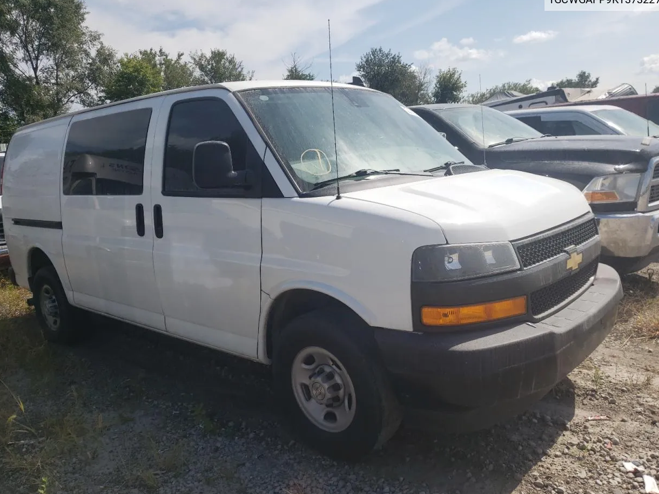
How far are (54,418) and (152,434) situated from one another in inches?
31.3

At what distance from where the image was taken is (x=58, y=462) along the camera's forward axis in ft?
10.5

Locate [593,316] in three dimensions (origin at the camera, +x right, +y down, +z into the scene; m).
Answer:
(1.35, 0.36, 2.81)

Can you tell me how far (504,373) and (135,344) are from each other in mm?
3789

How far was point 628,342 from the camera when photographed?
4.17m

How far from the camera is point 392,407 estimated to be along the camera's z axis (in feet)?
8.73

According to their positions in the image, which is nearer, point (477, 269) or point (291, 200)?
point (477, 269)

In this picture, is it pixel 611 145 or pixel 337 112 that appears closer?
pixel 337 112

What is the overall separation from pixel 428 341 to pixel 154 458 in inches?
70.9

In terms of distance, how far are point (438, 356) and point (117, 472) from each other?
1.98 meters

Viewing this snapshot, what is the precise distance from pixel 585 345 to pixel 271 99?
2.26 meters

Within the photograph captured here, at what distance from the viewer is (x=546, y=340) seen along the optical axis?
248 centimetres

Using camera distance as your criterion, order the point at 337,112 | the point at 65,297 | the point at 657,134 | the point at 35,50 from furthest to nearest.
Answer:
the point at 35,50
the point at 657,134
the point at 65,297
the point at 337,112

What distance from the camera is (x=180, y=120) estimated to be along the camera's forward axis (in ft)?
11.9

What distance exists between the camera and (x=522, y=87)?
55960 mm

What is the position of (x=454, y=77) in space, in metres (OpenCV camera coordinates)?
(6.91, -9.43, 30.27)

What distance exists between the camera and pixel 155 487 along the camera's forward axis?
9.50 feet

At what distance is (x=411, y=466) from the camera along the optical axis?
9.52 ft

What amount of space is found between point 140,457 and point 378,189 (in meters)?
2.08

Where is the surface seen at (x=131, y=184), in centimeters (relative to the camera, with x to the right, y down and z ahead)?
(-142, -45, 389)

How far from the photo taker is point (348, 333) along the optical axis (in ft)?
8.77

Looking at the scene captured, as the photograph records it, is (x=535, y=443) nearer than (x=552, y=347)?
No

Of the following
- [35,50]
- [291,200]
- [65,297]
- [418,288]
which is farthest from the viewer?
[35,50]
